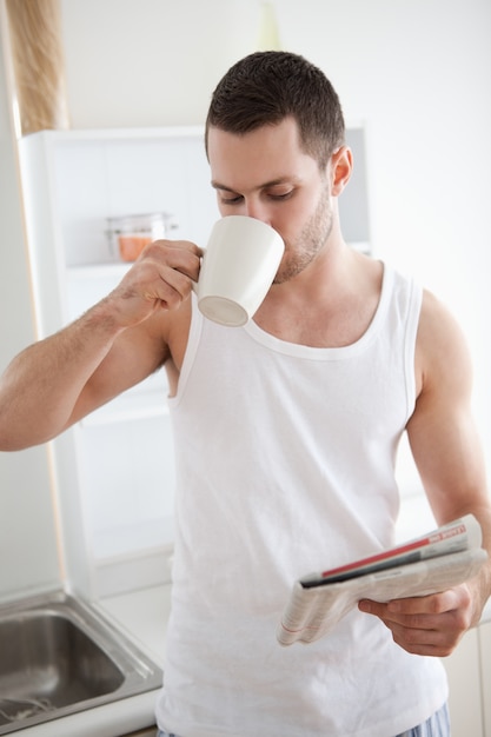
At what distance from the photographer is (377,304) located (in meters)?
1.34

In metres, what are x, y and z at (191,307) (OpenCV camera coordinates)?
(-0.08, -0.09, 1.27)

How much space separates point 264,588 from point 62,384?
15.1 inches

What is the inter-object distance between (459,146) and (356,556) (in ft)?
5.81

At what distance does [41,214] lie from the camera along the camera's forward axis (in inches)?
77.3

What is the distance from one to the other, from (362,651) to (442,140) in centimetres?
181

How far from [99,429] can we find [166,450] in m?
0.19

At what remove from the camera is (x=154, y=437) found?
226 cm

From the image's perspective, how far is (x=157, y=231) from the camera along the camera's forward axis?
2.05 meters

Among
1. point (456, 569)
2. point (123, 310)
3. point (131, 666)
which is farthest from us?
point (131, 666)

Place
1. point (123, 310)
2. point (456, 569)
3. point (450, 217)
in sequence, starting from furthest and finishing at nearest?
point (450, 217) > point (123, 310) > point (456, 569)

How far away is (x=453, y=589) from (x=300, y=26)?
1.76m

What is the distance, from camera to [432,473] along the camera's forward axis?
1.33m

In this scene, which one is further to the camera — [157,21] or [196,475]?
[157,21]

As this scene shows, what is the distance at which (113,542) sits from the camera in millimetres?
2137

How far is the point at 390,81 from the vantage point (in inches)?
99.9

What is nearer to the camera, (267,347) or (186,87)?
(267,347)

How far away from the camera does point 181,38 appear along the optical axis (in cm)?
221

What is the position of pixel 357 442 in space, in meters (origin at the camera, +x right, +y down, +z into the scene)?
(0.16, 0.10, 1.27)

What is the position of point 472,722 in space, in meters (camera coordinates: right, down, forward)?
(0.47, 0.73, 1.87)

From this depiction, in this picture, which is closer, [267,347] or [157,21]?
[267,347]

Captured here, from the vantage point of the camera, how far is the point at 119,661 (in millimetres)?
1711

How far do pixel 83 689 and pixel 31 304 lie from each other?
852 millimetres
